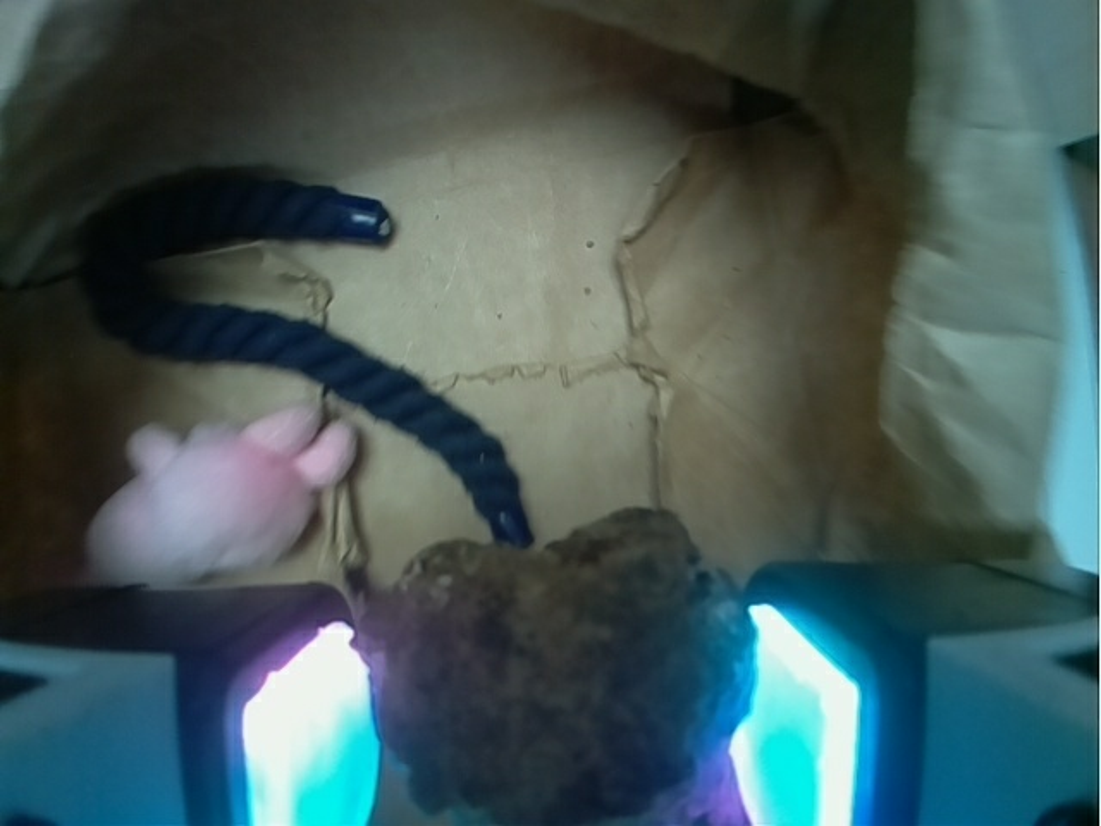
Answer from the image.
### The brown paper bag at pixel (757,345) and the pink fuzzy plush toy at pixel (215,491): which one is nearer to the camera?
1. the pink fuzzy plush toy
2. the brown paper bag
1

